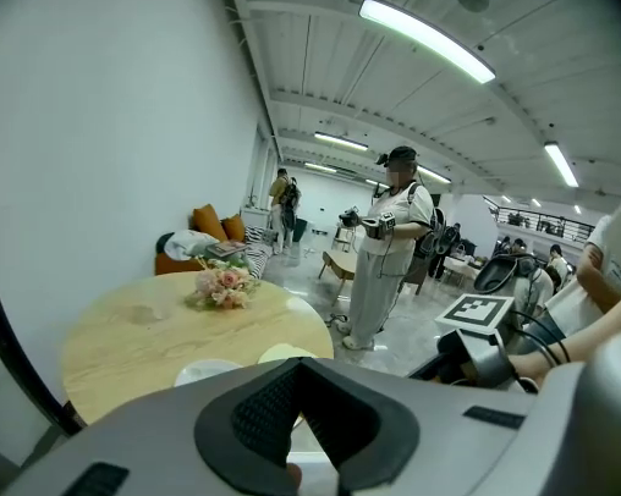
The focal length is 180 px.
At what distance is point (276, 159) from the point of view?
15.295ft

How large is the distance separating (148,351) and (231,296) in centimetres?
22.2

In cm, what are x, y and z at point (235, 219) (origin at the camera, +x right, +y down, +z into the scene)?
(-94.3, -37.7, 222.6)

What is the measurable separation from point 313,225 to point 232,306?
4.435 m

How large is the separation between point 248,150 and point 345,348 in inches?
124.38

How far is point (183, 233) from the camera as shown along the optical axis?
117.9 centimetres

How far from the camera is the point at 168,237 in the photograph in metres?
1.092

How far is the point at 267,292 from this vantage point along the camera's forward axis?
0.558m

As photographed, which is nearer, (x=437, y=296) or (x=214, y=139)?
(x=214, y=139)

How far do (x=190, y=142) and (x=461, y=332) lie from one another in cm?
175.6

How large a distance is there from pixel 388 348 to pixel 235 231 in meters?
2.081

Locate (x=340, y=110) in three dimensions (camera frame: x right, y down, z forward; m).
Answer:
(0.534, -2.368, 2.829)

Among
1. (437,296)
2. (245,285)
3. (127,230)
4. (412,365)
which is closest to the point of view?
(245,285)

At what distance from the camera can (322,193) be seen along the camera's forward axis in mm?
4781

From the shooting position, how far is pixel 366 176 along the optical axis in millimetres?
4763

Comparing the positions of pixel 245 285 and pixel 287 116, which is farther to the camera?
pixel 287 116

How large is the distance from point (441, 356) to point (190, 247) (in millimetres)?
1361

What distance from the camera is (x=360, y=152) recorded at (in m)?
4.348

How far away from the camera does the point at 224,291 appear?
0.409 m

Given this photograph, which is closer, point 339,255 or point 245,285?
point 245,285

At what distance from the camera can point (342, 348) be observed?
139.3 centimetres

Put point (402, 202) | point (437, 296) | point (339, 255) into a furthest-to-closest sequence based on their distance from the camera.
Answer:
point (437, 296), point (339, 255), point (402, 202)

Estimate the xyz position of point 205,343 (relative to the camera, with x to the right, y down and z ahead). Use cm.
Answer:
(-19.7, 17.9, 28.8)
